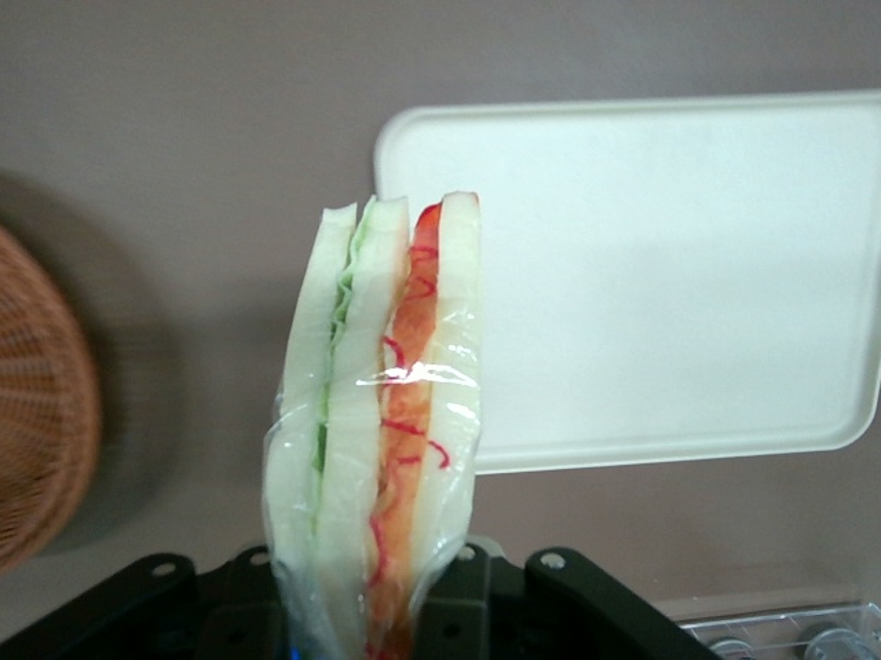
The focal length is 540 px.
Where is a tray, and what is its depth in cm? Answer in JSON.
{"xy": [647, 275], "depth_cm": 39.5}
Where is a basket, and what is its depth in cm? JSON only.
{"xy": [43, 413], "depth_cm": 38.2}
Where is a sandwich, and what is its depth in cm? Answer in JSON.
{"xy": [379, 426], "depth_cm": 12.7}
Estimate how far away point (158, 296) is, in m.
0.383
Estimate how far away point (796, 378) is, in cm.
42.1
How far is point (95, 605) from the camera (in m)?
0.097
